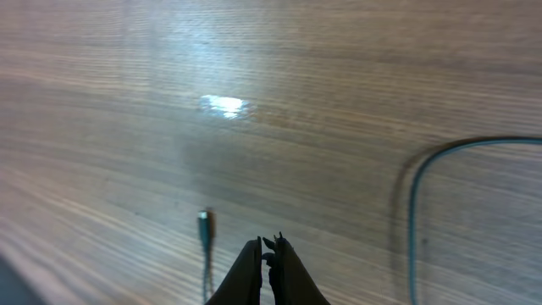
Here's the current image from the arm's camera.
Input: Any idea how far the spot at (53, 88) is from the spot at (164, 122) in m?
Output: Straight line: 0.171 metres.
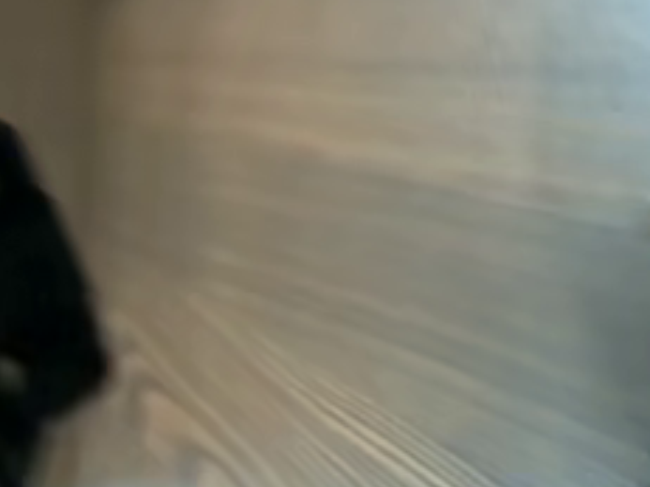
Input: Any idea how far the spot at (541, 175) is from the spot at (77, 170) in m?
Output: Straight line: 0.647 metres.
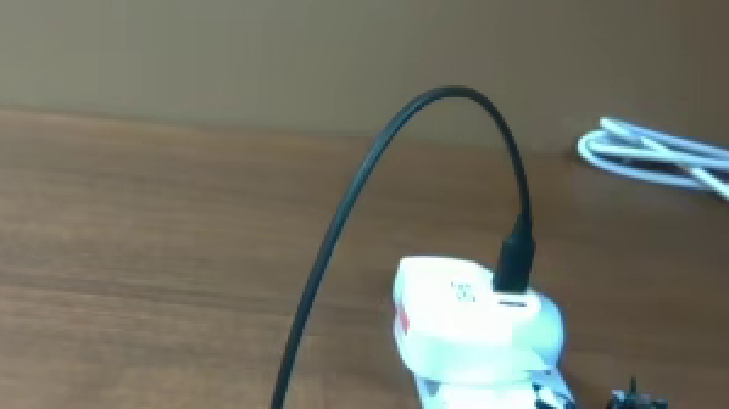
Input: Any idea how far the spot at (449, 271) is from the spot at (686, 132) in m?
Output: Straight line: 0.402 metres.
